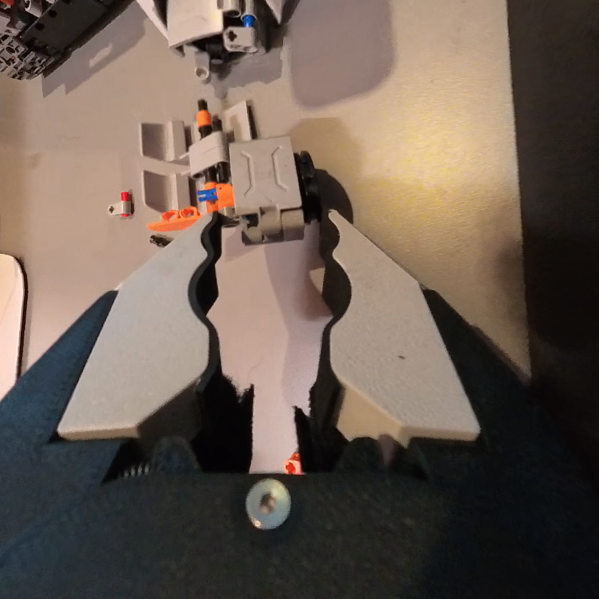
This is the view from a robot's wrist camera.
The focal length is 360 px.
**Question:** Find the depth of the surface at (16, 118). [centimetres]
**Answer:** The depth is 27.7 cm.

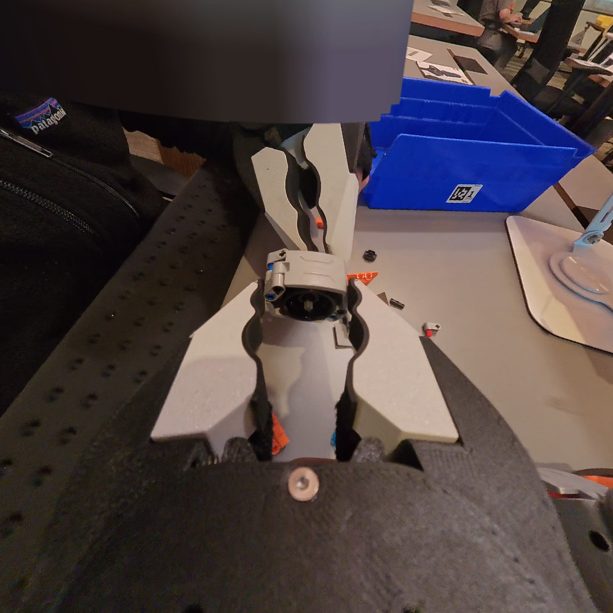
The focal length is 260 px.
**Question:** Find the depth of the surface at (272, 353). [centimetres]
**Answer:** The depth is 23.1 cm.

